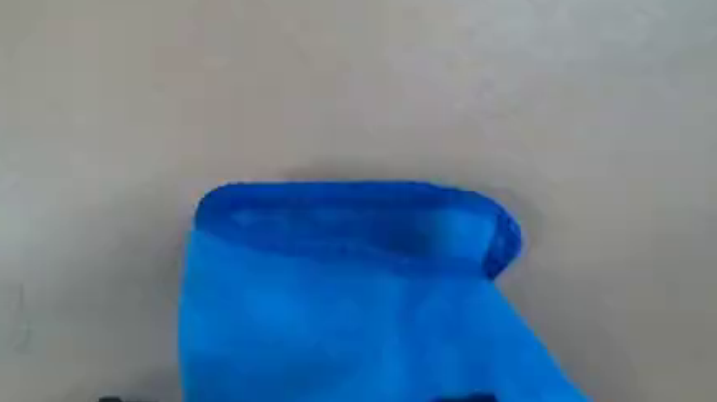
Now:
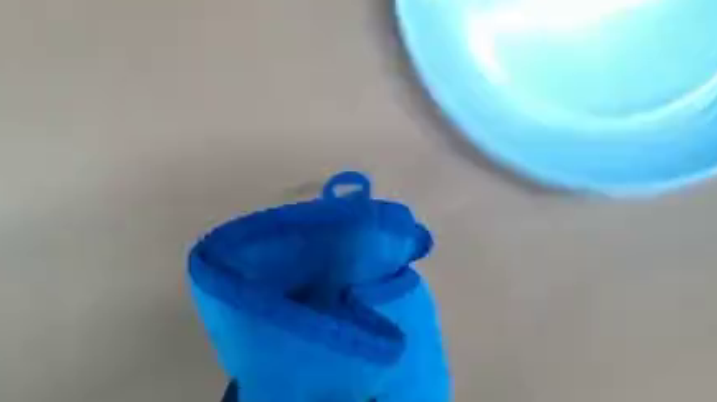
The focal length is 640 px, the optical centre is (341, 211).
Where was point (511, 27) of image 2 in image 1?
out of view
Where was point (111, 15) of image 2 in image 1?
out of view
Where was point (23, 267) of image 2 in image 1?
[0, 13]
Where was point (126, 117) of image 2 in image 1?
out of view
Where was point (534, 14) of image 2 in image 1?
out of view
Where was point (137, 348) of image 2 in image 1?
[191, 127]
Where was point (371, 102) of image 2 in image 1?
out of view
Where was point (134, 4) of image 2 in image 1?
out of view
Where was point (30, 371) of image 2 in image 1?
[26, 188]
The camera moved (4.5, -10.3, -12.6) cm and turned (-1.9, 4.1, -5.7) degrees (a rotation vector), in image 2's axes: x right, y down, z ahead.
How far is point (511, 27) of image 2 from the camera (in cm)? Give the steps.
Match in image 1: out of view, so can't triangulate
Depth ≈ 28.0 cm
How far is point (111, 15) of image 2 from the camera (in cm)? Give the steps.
Match in image 1: out of view, so can't triangulate
Depth ≈ 28.9 cm
